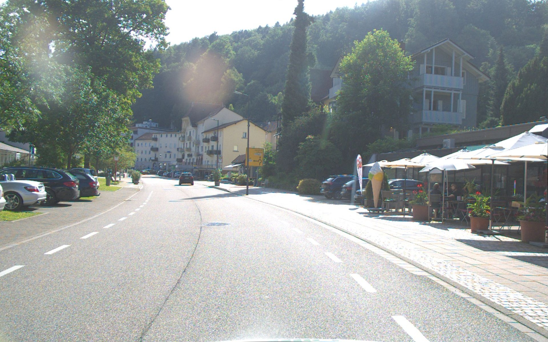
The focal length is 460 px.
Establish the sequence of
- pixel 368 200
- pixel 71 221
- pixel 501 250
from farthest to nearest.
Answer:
pixel 368 200, pixel 71 221, pixel 501 250

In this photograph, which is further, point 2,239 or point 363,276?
point 2,239

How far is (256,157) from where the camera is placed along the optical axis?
51.9 m

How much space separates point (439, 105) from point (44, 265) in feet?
139

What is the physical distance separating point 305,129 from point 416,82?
11.4 metres

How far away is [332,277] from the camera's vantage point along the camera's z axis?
678 cm

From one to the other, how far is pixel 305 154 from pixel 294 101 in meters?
14.0

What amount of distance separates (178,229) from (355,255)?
5659mm

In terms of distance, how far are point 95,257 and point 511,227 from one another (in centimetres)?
1220

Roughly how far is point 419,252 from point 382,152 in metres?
25.8

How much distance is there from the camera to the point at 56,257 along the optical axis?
8.00 m

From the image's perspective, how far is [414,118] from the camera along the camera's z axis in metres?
43.7

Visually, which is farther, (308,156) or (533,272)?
(308,156)

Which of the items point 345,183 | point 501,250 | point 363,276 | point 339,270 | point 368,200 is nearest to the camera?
point 363,276

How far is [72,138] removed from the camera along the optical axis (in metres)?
24.4

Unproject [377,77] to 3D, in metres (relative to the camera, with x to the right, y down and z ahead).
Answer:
(8.52, -7.48, 39.74)

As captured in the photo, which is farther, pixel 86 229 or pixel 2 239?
pixel 86 229

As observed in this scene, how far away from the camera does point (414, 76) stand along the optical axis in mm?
44155

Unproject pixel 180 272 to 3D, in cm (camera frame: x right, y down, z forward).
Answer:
(-150, 153, 707)

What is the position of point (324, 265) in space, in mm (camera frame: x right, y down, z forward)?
(746, 1528, 7556)

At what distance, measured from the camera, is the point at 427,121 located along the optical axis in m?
42.6

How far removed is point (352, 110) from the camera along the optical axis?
41922 mm

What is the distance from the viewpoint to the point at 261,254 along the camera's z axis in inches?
345
